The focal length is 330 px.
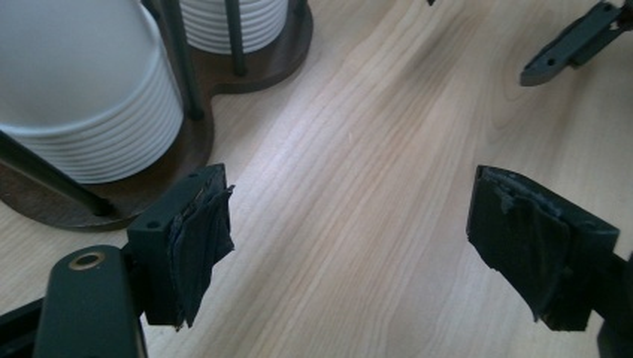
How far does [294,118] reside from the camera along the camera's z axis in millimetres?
197

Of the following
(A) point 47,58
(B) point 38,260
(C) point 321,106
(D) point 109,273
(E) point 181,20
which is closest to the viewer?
(D) point 109,273

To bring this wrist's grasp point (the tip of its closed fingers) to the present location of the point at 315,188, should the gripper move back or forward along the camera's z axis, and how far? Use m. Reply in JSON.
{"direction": "forward", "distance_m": 0.069}

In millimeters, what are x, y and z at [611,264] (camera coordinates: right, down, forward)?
(60, 17, 65)

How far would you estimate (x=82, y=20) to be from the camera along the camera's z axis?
0.094 m

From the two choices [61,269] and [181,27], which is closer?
[61,269]

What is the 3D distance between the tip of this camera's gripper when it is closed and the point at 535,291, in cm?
6.0

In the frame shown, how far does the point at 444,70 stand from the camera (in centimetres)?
23.4

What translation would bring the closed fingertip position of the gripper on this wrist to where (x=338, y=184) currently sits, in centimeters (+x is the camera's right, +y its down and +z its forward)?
(0.3, -0.5, 7.2)

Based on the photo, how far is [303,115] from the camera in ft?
0.654

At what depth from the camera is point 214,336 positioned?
0.146m

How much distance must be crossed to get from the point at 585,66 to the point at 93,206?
1.172 ft

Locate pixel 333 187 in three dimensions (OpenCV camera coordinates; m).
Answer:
(0.010, 0.005, 0.185)

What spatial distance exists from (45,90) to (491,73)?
0.866 feet

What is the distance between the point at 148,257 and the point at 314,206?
4.59 inches

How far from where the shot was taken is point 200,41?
183 millimetres

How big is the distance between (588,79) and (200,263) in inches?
12.68

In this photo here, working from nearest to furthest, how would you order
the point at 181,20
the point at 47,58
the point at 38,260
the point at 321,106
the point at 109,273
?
the point at 109,273 → the point at 47,58 → the point at 181,20 → the point at 38,260 → the point at 321,106

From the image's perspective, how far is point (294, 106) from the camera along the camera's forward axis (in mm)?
200

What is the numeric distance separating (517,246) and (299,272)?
10.6 cm

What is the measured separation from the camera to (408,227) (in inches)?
7.23

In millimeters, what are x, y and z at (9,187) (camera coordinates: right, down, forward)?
(-139, 4, 146)

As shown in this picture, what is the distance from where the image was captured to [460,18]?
0.260 m

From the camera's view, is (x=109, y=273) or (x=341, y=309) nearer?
(x=109, y=273)

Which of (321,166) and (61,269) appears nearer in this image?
(61,269)

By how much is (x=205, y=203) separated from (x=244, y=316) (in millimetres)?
89

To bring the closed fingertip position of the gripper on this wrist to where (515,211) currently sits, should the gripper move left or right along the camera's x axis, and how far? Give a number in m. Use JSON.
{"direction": "right", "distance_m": 0.041}
